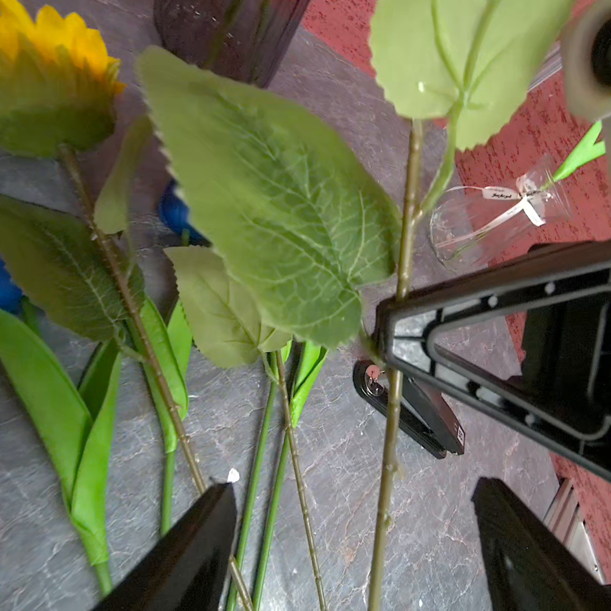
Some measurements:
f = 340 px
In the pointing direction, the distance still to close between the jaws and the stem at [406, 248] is four centimetres.
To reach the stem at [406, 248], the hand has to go right.
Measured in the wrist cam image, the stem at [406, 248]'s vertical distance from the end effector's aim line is five centimetres up.
